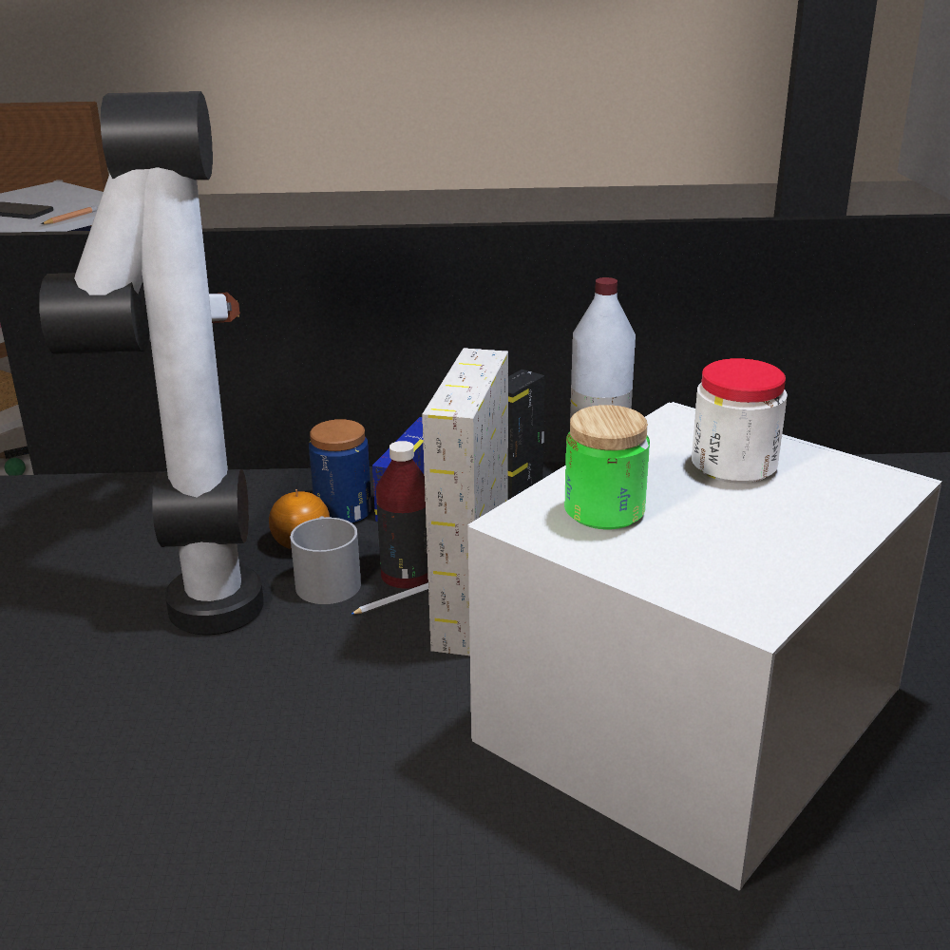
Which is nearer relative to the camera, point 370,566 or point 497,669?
point 497,669

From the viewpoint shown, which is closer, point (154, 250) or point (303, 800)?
point (303, 800)

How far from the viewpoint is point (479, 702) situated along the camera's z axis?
1147 millimetres

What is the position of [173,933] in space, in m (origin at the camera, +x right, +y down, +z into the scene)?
(-0.260, 0.395, 0.967)

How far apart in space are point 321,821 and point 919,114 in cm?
574.3

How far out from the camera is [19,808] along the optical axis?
1.100 m

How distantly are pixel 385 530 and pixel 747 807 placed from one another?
0.605 meters

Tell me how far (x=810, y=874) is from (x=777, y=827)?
0.180 ft

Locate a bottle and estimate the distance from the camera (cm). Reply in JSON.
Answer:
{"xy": [402, 520], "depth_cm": 138.9}

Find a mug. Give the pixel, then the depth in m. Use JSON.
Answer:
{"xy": [326, 567], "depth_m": 1.382}

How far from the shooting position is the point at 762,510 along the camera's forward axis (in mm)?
1079

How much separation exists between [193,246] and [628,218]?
432.7cm

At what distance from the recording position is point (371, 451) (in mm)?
2088

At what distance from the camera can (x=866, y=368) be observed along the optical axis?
204.1 cm

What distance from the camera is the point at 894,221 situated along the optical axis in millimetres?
1915

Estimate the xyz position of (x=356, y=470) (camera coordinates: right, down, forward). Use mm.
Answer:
(-163, -6, 1543)

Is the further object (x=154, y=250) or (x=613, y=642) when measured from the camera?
(x=154, y=250)

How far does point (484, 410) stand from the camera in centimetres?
122.2

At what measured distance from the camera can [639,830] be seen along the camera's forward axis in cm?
105.8
